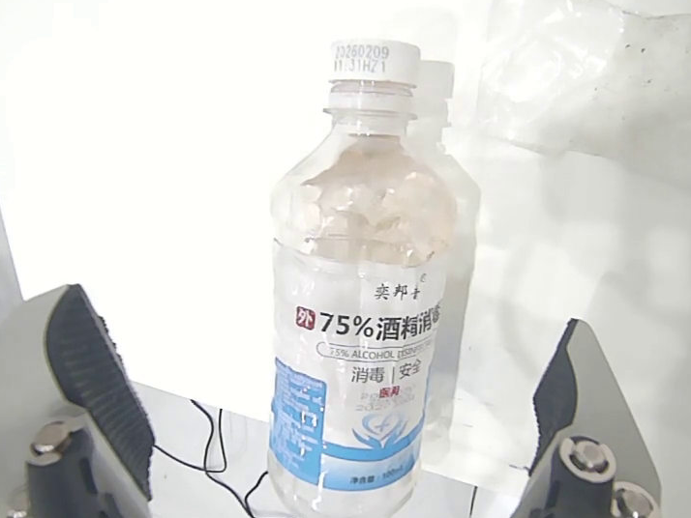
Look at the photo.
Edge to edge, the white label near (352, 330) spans 55 mm.
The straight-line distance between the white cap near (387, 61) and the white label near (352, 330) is 84 mm.
